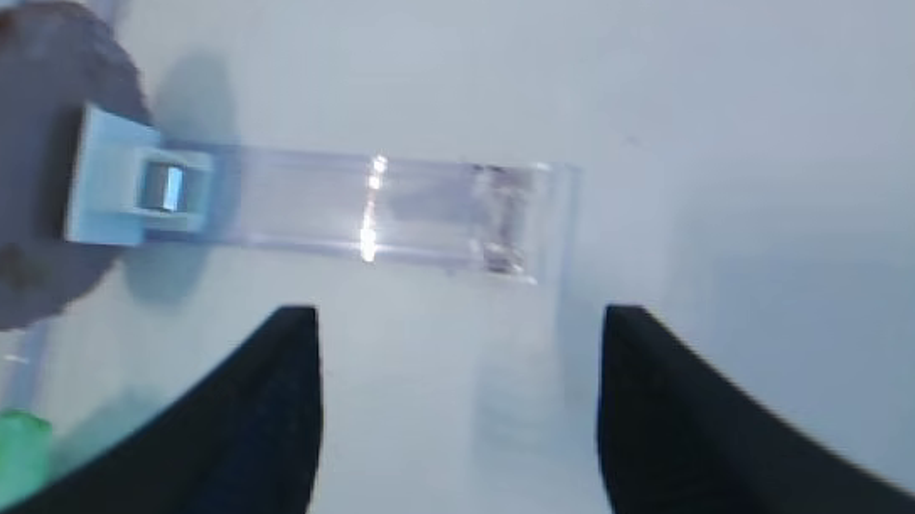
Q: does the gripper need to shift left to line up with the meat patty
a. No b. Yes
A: b
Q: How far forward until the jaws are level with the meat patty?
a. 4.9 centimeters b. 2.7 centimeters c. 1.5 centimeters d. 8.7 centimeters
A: d
